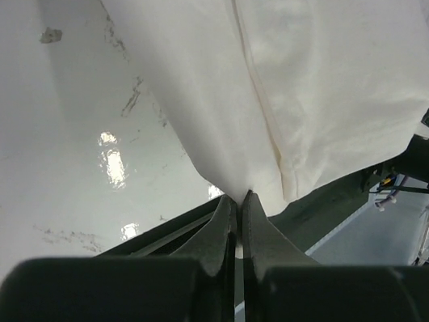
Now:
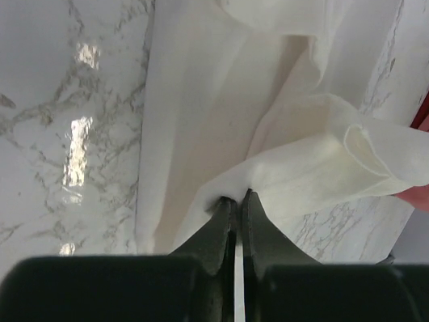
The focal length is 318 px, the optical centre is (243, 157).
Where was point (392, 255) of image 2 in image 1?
out of view
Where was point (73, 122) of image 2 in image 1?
out of view
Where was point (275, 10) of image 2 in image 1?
out of view
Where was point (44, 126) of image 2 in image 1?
out of view
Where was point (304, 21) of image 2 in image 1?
out of view
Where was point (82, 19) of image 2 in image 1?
out of view
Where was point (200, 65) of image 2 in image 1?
out of view
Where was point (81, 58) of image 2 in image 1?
out of view
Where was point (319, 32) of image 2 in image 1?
out of view
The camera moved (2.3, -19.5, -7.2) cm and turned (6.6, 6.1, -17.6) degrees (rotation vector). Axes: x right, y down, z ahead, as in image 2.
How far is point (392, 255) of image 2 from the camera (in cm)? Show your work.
Same point in image 1: out of view, so can't triangulate
Depth ≈ 80.8 cm
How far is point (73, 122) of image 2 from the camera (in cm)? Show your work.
Same point in image 1: out of view, so can't triangulate
Depth ≈ 15.6 cm
